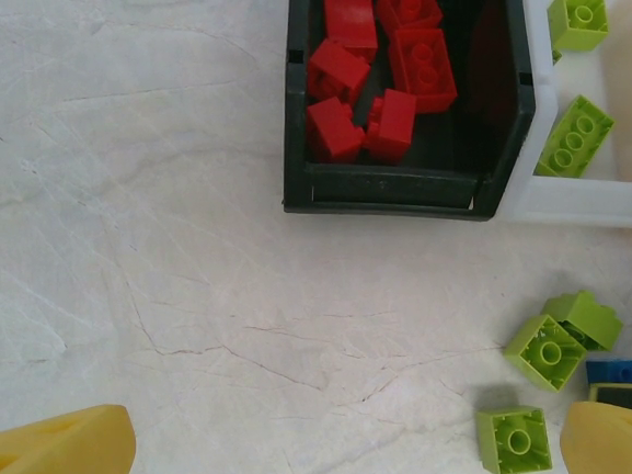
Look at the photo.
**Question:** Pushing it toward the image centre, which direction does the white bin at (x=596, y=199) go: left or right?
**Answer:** left

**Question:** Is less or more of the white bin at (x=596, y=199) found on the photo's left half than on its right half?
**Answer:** less

